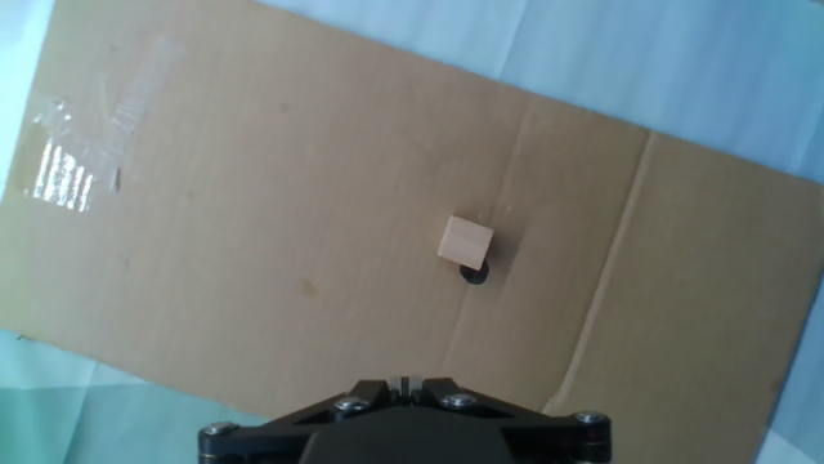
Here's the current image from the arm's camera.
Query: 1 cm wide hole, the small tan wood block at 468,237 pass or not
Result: no
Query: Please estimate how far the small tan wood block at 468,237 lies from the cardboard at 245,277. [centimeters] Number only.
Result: 16.7
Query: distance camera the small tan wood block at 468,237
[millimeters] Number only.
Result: 389
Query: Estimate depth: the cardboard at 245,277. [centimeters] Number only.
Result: 42.6
